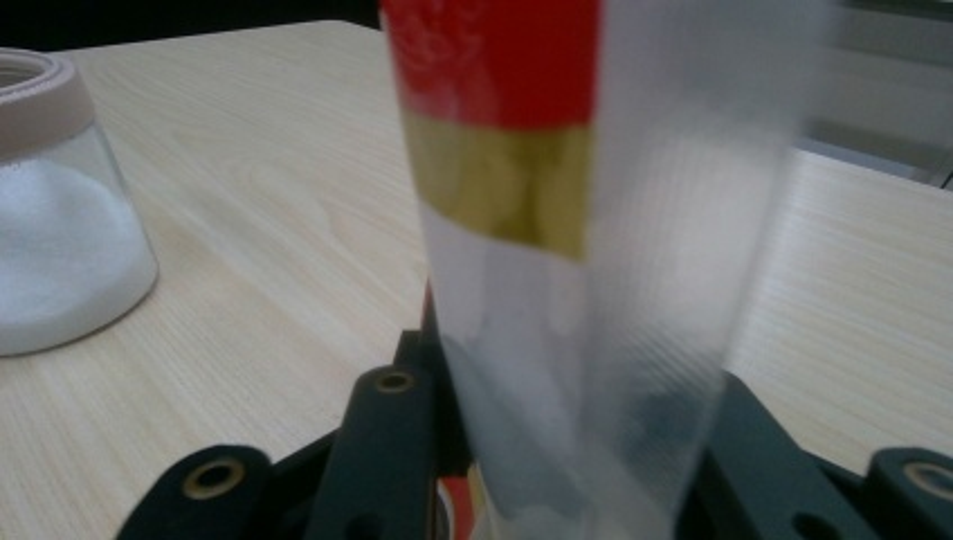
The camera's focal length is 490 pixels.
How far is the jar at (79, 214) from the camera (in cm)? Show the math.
Physical size ≈ 10.1 cm
Opposite edges: (79, 73), (79, 338)
Apparent size = 338 − 73 = 265 px
Distance = focal length × physical size / apparent size = 490 × 10.1 / 265 = 18.7 cm
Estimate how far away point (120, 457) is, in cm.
15.7
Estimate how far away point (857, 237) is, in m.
0.291
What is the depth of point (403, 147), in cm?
35.8
